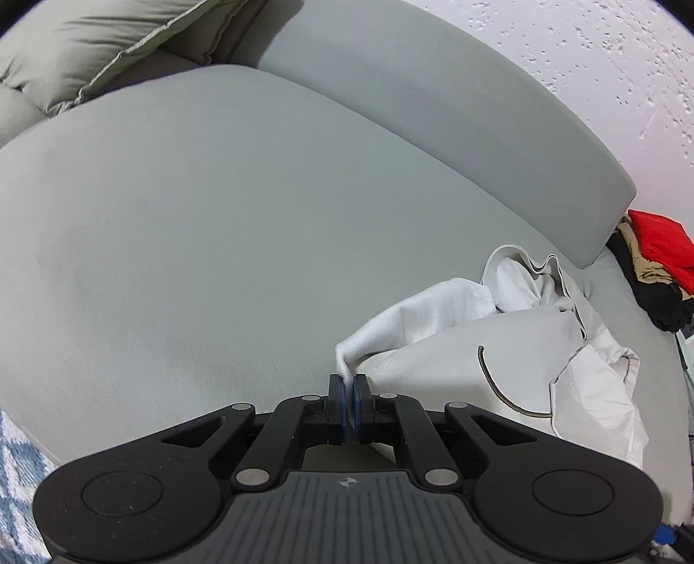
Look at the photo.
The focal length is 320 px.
deeper object, the surface at (320, 303) vs the surface at (317, 113) = the surface at (317, 113)
deeper object, the surface at (106, 148) vs the surface at (378, 143) = the surface at (378, 143)
deeper object, the surface at (302, 370) vs the surface at (294, 221) = the surface at (294, 221)
viewer distance to the surface at (216, 95) = 38.2cm
